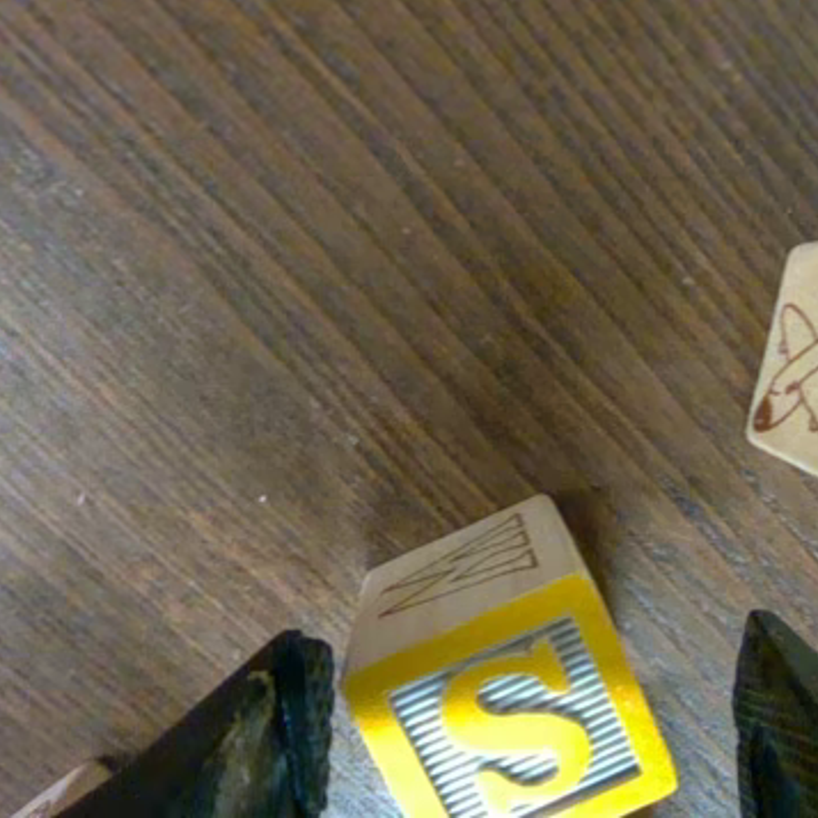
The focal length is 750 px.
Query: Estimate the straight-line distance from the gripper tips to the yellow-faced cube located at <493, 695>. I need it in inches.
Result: 0.6
